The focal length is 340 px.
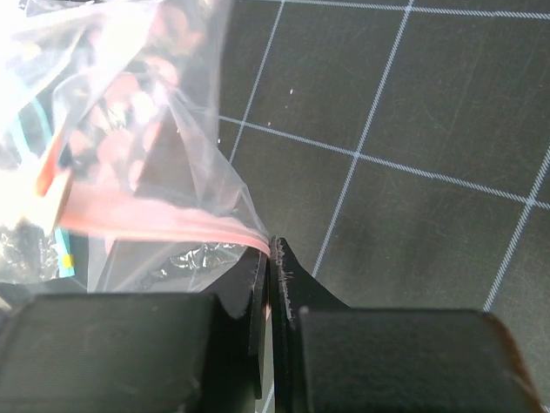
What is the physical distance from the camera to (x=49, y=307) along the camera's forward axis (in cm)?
3.3

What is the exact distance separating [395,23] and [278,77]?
0.095m

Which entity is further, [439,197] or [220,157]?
[220,157]

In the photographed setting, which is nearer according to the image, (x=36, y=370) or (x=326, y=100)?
(x=36, y=370)

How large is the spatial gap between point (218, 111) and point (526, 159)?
23.4 cm

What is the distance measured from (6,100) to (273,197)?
0.365 m

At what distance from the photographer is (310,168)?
26.2cm

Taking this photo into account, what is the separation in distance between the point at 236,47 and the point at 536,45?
0.220 m

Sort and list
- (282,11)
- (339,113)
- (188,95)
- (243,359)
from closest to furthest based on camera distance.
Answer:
1. (243,359)
2. (339,113)
3. (282,11)
4. (188,95)

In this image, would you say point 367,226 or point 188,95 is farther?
point 188,95

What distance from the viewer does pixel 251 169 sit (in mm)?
286

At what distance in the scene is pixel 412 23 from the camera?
0.770 ft

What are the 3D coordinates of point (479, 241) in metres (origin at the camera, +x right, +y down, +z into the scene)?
(0.126, 0.022, 0.209)

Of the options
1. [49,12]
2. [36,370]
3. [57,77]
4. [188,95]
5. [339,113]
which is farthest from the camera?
[49,12]

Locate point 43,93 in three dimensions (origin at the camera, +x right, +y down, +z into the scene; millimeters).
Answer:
(-267, -130, 388)

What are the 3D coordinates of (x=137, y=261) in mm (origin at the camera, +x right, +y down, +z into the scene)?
(-135, 54, 334)

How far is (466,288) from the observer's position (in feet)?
0.689

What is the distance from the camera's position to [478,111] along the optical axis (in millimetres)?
213

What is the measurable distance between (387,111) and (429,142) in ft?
0.118

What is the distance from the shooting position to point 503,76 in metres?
0.208

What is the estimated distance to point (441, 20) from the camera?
22.6cm

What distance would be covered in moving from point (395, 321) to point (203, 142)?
0.968ft

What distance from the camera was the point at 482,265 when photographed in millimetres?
207
